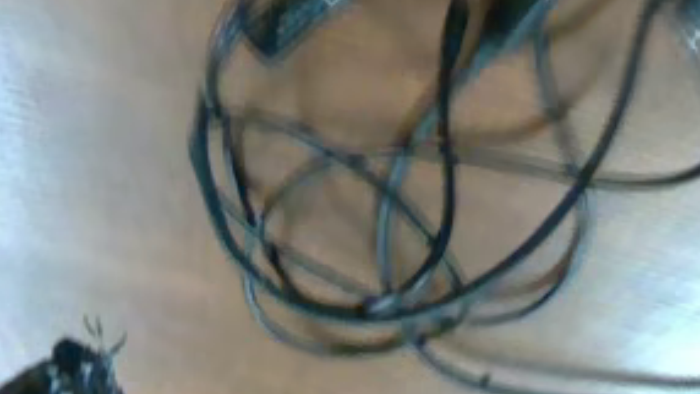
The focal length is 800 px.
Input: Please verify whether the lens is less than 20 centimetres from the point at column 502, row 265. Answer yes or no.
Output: no
